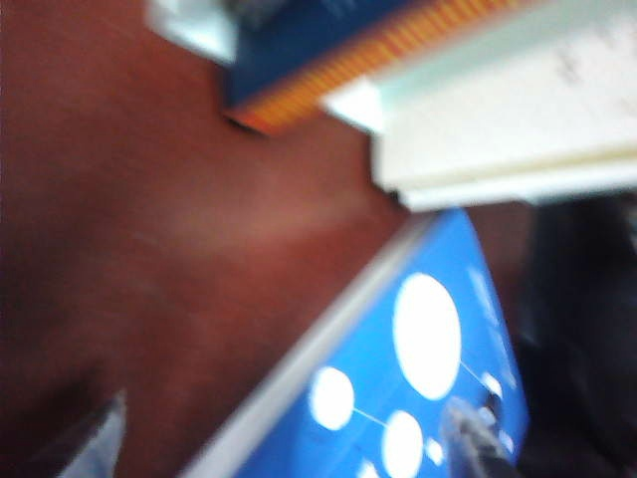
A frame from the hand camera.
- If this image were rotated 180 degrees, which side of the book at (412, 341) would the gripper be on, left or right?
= right
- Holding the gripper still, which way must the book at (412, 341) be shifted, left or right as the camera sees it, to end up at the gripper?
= left
